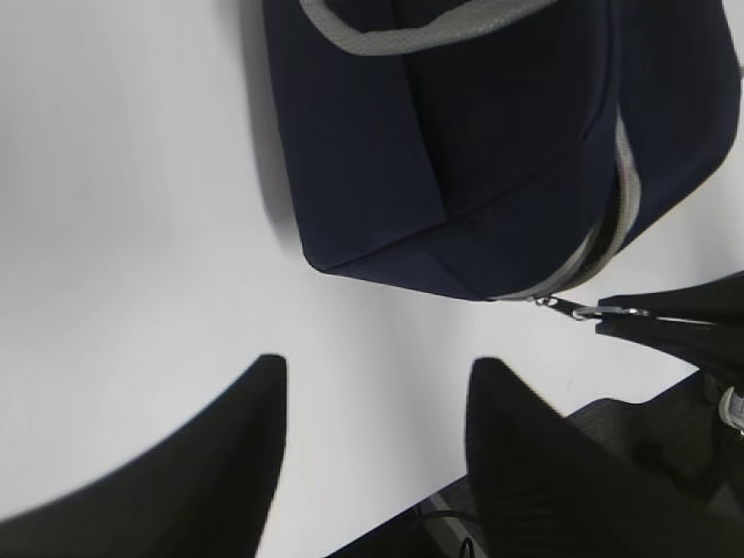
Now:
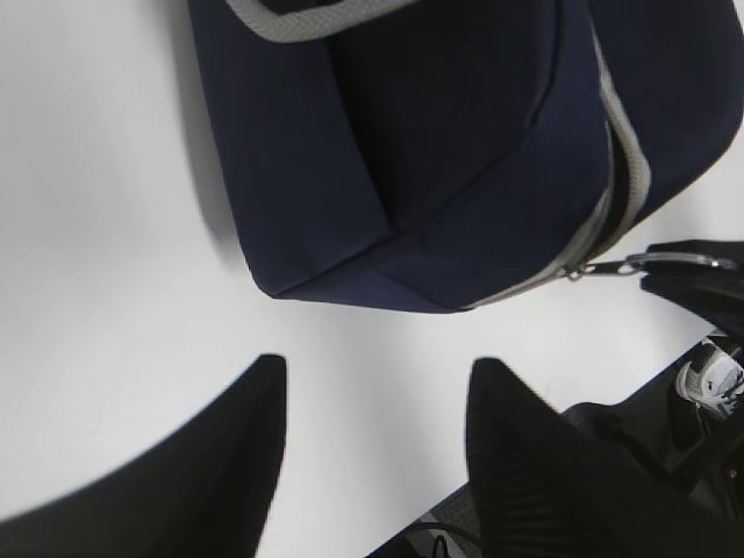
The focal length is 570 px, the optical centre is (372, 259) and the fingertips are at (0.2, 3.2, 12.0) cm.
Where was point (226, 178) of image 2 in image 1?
[285, 166]
